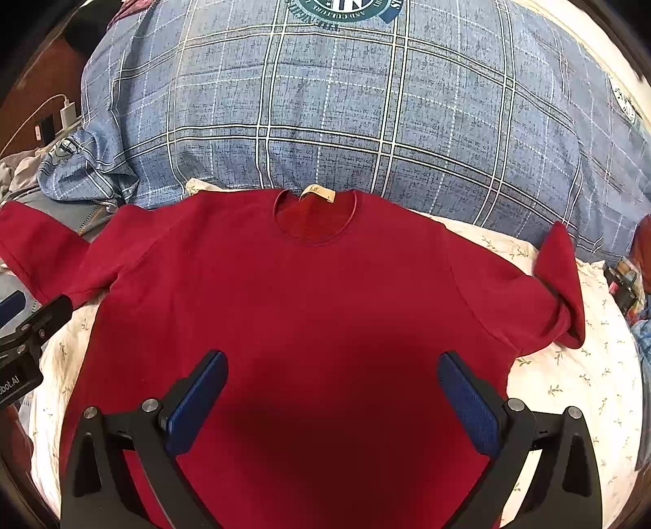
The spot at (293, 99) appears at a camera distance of 0.237 m.
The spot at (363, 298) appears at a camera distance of 0.192 m.
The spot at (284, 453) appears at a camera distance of 0.119 m.
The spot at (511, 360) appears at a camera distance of 0.146 m.
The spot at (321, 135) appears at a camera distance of 0.257 m.
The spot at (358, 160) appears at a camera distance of 0.270 m.
